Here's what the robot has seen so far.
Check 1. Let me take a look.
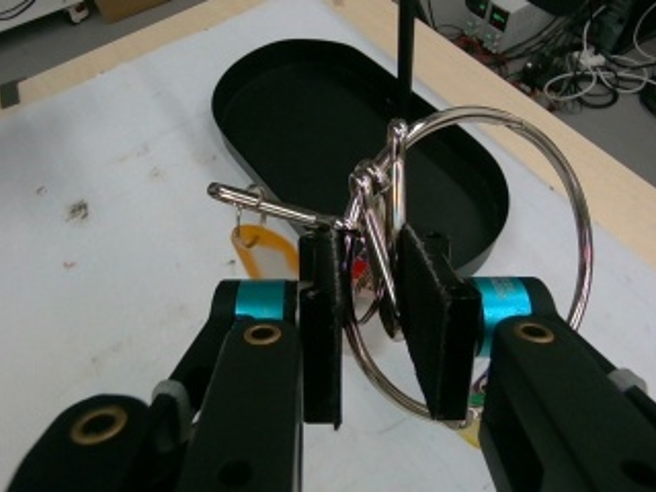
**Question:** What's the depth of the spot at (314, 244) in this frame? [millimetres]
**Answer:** 95 millimetres

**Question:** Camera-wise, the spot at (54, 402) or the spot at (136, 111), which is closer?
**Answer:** The spot at (54, 402)

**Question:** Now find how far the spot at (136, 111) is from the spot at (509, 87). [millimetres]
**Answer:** 381 millimetres

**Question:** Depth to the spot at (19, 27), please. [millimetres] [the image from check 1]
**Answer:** 1650 millimetres

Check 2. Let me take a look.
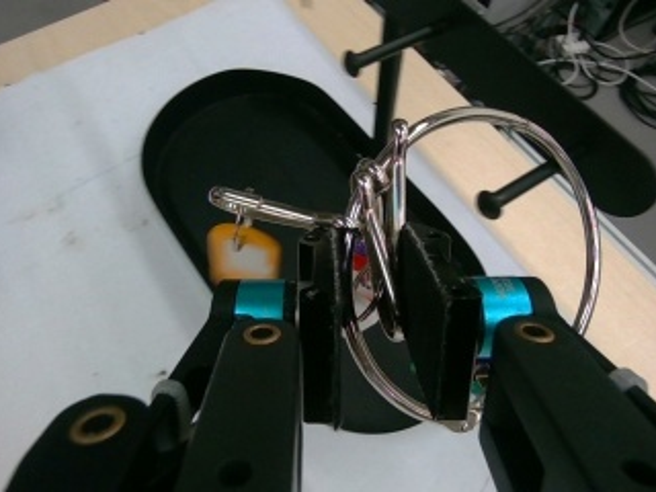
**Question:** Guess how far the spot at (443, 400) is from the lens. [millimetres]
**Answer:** 79 millimetres

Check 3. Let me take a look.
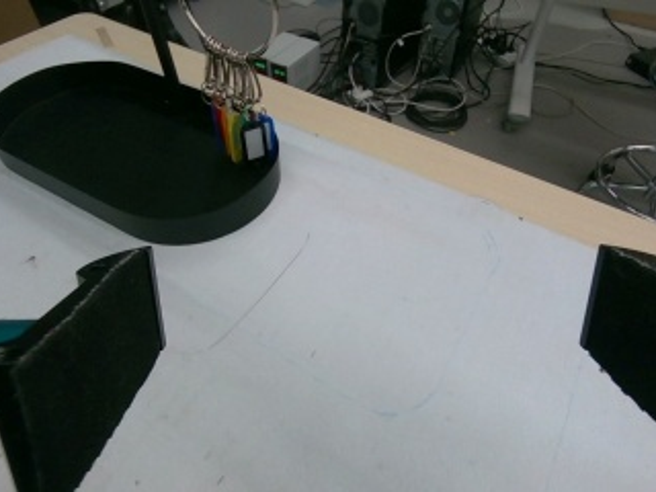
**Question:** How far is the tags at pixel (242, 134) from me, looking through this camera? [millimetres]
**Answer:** 356 millimetres

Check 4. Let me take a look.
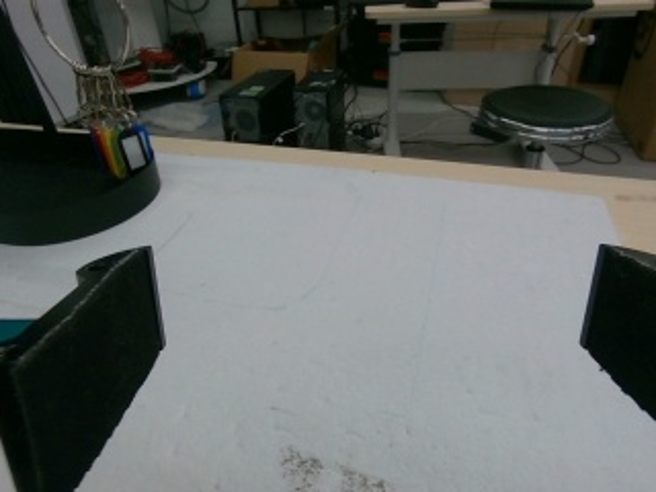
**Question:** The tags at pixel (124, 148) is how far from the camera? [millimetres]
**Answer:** 392 millimetres

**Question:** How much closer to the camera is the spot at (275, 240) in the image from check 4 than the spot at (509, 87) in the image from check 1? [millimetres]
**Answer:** 111 millimetres

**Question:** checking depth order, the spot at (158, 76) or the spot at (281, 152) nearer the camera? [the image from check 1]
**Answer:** The spot at (281, 152)

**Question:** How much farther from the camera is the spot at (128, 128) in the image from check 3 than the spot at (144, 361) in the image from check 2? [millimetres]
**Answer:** 144 millimetres

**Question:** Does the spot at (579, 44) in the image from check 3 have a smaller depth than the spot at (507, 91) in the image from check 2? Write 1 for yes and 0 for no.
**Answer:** 0

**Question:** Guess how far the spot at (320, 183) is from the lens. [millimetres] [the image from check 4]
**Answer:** 413 millimetres

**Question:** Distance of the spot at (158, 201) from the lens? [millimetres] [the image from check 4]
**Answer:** 398 millimetres

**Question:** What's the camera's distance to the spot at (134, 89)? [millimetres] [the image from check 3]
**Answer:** 471 millimetres

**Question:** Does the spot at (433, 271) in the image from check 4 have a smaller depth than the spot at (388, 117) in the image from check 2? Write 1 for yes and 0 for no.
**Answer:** 0

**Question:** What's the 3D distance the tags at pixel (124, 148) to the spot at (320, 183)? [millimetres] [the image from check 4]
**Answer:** 178 millimetres

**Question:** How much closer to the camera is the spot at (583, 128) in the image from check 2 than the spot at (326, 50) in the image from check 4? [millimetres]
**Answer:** 2581 millimetres

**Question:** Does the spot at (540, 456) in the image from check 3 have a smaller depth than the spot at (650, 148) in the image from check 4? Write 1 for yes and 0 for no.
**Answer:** 1

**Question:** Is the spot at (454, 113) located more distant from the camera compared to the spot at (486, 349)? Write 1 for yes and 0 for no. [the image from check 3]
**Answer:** 1

